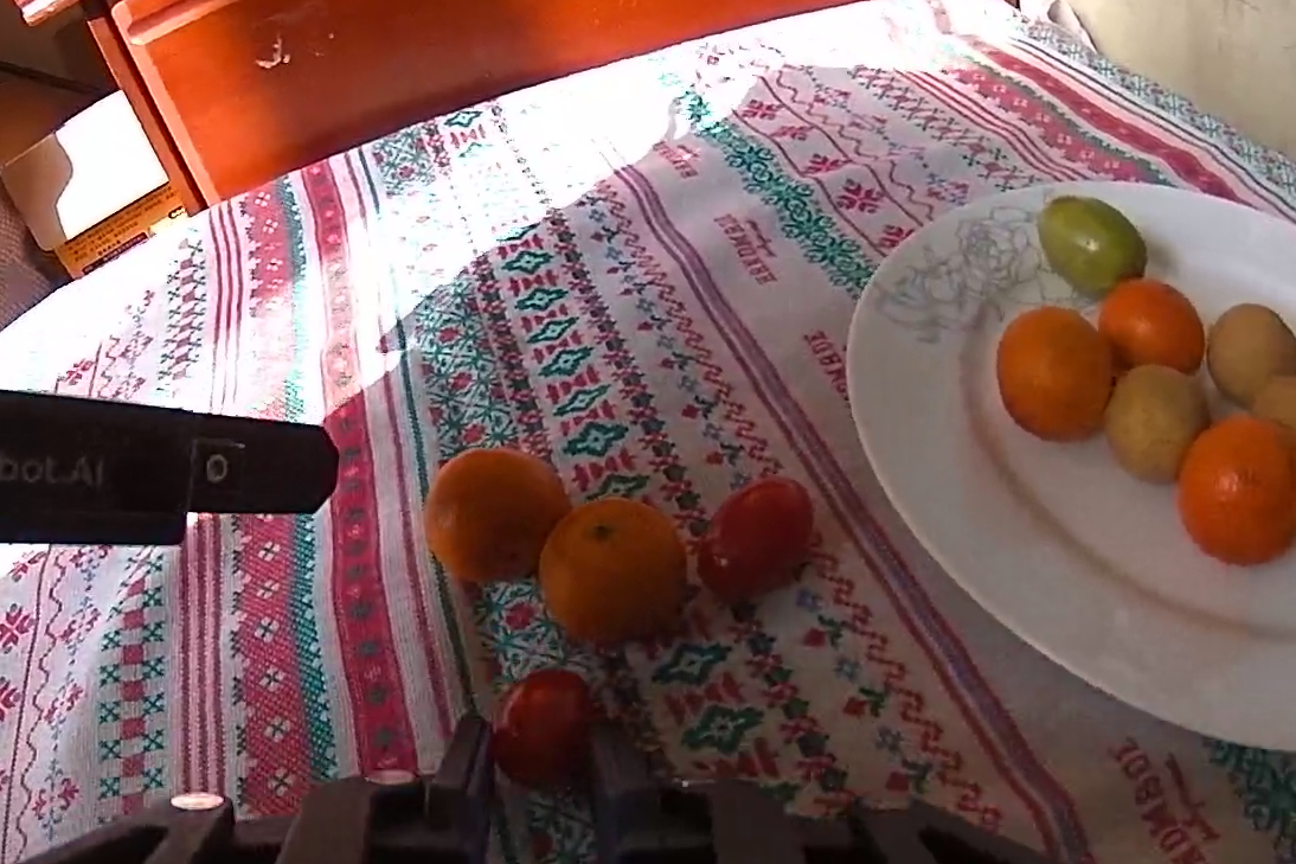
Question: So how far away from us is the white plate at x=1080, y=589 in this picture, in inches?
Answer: ~6.0 in

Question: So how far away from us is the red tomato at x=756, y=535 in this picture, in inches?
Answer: ~7.0 in

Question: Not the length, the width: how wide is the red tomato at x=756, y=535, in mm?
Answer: ~29 mm

